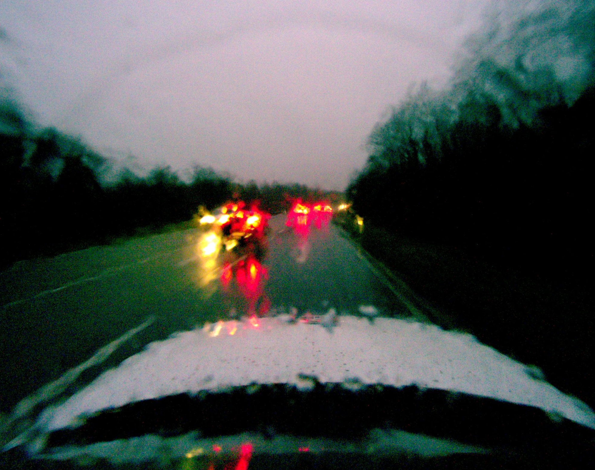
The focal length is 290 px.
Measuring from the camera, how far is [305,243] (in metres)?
12.3

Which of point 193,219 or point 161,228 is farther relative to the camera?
point 193,219

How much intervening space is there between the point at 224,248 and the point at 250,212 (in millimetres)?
1748

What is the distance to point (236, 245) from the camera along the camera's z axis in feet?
38.0

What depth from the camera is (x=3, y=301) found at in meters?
5.20

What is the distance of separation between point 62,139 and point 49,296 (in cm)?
3460

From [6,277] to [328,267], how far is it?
7496mm

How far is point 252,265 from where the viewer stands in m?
11.8

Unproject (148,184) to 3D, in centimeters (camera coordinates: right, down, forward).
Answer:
(-1532, -524, 3039)

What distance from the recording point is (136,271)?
7.31 metres

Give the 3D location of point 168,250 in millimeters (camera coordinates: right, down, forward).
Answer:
(-4660, 542, 10938)

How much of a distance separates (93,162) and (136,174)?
23.7 ft

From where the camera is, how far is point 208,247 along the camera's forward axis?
1138 cm

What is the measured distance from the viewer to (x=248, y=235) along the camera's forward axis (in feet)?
38.2

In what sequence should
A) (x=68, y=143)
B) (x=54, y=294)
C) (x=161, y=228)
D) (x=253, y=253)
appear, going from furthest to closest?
1. (x=68, y=143)
2. (x=161, y=228)
3. (x=253, y=253)
4. (x=54, y=294)

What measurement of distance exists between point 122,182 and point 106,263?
83.1 feet

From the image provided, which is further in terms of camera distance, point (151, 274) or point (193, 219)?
point (193, 219)

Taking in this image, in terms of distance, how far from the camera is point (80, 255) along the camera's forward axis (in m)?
10.6

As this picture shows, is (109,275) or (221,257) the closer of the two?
(109,275)

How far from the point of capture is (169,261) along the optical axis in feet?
29.8

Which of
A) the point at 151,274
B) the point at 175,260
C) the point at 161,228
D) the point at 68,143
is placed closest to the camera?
the point at 151,274

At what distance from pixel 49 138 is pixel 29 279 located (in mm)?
32853

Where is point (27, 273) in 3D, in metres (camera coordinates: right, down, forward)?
(-6.79, 0.93, 7.80)
